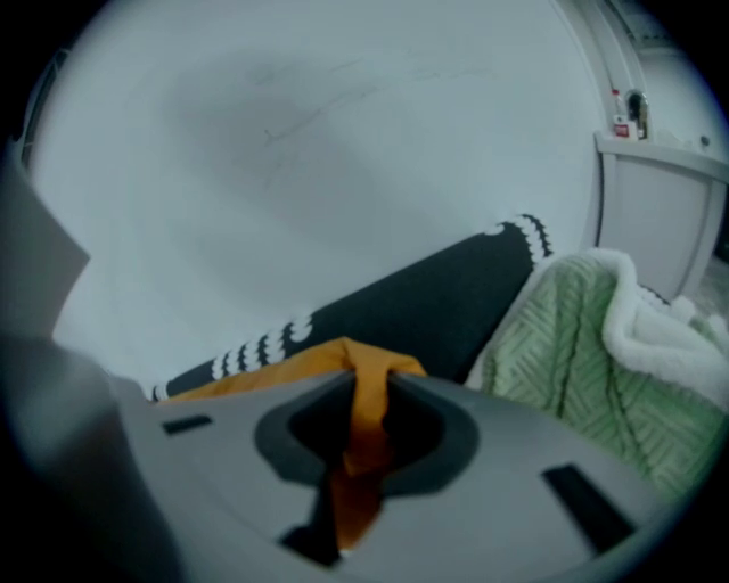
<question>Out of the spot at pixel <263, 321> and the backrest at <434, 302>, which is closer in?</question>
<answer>The backrest at <434, 302></answer>
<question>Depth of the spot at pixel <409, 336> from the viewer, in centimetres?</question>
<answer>27.4 centimetres</answer>
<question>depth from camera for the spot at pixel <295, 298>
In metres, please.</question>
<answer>0.308 metres</answer>
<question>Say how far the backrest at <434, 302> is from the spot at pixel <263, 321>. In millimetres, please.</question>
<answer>337 millimetres</answer>
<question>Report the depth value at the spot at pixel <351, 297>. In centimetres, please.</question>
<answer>30.2 centimetres</answer>
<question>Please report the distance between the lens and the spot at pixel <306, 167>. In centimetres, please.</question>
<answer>21.6 centimetres</answer>
